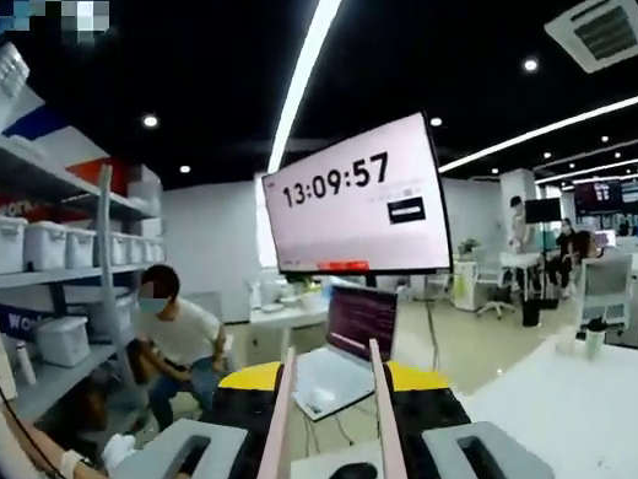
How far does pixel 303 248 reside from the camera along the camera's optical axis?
31.32 inches

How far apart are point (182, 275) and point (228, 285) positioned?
84.7cm

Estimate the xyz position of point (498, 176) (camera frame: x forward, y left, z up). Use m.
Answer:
(5.096, -4.354, 1.581)

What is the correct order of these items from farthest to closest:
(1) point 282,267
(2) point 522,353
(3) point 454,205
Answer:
(3) point 454,205
(2) point 522,353
(1) point 282,267

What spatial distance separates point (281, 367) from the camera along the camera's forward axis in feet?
0.304

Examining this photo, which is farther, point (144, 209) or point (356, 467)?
point (144, 209)

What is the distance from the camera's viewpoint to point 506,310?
2.954 m

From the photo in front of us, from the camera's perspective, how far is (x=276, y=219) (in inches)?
33.85

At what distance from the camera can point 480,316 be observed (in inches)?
118.61

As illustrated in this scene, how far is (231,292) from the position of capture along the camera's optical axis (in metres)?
4.114

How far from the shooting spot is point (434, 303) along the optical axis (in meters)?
4.111

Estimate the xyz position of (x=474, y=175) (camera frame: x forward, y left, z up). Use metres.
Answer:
(5.076, -3.545, 1.512)

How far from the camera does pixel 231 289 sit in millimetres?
4118

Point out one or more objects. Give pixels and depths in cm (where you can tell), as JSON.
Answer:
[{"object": "crouching person", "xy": [176, 339]}, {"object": "clock screen", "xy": [355, 198], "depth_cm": 62.9}, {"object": "laptop", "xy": [355, 323], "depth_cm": 76.3}]

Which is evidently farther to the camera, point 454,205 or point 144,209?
point 454,205

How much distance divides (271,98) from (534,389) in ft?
10.184

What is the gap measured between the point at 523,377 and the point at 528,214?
332.3 cm

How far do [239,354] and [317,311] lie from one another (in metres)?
1.613
